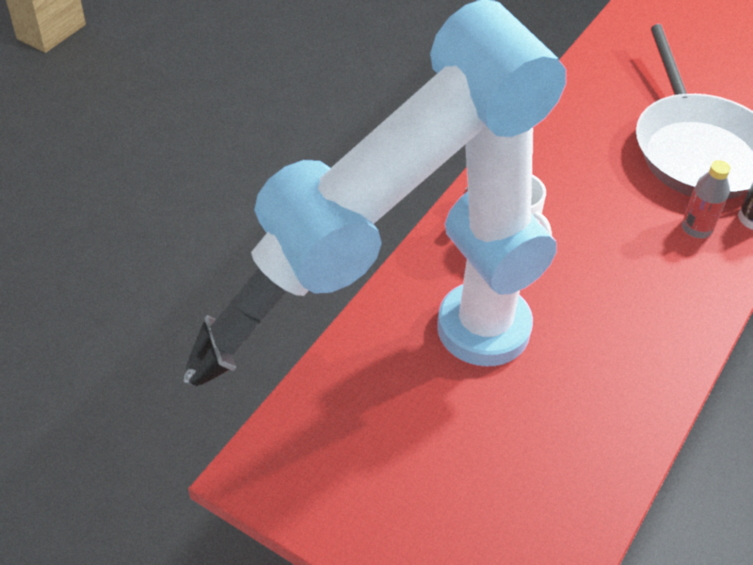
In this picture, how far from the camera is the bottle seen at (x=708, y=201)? About 1.59 m.
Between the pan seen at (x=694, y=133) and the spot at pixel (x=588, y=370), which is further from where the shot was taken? The pan seen at (x=694, y=133), by depth.
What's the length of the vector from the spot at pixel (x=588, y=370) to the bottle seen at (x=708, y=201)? That's roughly 0.34 m.
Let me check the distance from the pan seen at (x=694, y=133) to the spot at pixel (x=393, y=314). ~0.67 m
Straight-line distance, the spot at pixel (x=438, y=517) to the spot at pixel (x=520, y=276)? That's roughly 0.33 m.
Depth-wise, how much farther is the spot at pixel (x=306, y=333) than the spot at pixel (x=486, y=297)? 0.99 m.
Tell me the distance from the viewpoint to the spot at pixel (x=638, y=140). The camera is 1.73 m from the spot at pixel (x=638, y=140).
